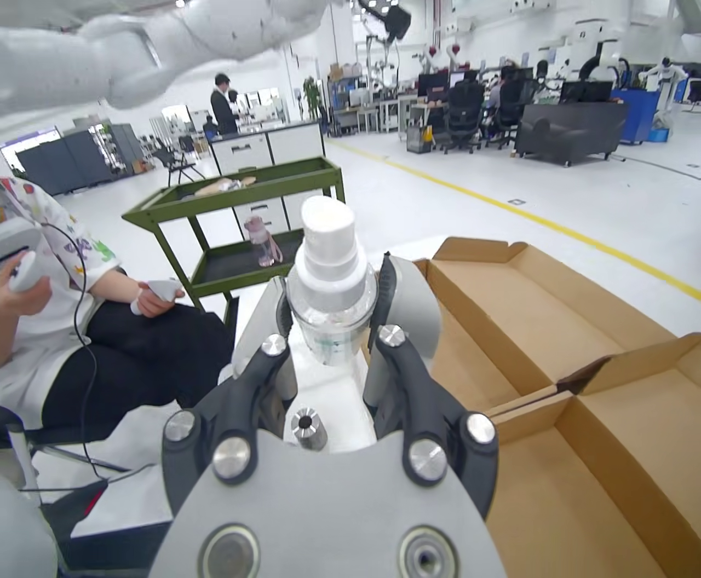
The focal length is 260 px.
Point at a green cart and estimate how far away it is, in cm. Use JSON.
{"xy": [241, 198], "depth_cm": 84.0}
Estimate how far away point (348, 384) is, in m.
0.416
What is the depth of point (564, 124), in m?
2.576
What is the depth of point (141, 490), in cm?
53.2
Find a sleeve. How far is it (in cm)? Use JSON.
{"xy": [308, 429], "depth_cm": 32.3}
